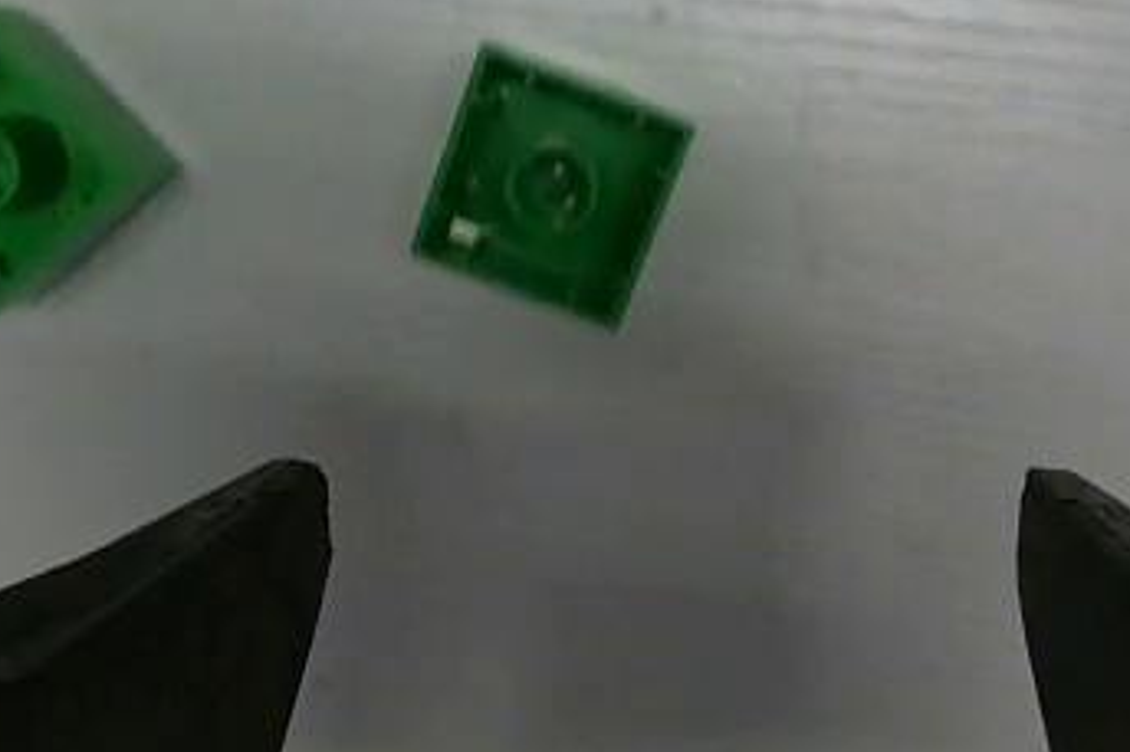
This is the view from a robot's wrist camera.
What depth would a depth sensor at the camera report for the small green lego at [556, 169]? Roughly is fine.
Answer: From where the picture was taken, the small green lego at [556, 169] is about 18cm away.
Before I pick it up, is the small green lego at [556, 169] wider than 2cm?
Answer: Yes.
